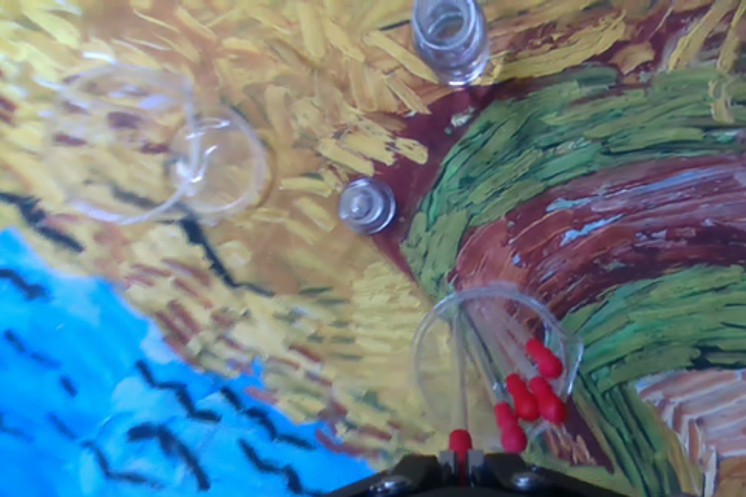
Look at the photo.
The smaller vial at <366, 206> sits 47.7 cm from the camera.
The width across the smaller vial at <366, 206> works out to 3.9 cm.
